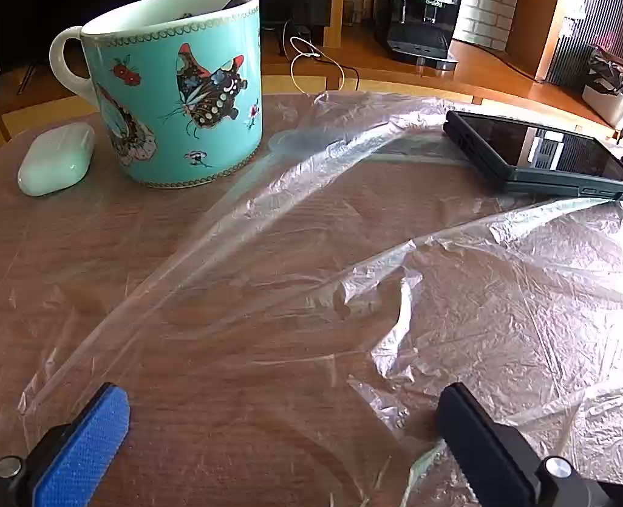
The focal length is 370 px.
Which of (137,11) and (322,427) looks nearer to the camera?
(322,427)

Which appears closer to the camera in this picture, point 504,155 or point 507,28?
point 504,155

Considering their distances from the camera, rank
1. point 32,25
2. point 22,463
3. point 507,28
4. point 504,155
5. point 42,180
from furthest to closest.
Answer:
point 507,28 → point 32,25 → point 504,155 → point 42,180 → point 22,463

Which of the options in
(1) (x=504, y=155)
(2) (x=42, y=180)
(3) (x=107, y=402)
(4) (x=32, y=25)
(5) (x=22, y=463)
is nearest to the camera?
(5) (x=22, y=463)

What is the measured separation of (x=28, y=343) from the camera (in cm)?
11.0

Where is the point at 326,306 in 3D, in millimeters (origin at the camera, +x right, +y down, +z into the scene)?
(6, 19, 131)

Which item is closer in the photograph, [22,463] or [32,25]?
[22,463]

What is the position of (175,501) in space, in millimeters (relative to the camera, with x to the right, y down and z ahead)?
(-38, 70, 84)

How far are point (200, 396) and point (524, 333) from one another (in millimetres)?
123

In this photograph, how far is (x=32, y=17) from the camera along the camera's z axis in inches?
31.91

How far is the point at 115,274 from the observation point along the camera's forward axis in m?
0.13

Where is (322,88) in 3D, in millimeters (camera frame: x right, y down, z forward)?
(38, -471, 996)

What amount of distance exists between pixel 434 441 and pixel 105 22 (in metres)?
0.22

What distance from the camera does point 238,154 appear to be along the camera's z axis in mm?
173

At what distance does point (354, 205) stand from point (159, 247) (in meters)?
0.09

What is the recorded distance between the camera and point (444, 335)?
0.415 feet

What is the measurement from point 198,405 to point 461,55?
148.6 centimetres

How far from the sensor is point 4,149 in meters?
0.20

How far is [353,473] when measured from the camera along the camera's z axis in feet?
0.31

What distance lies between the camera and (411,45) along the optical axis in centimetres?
103.3

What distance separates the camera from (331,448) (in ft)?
0.33

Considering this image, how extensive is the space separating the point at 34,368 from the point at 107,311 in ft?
0.12

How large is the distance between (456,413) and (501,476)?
2.9 cm
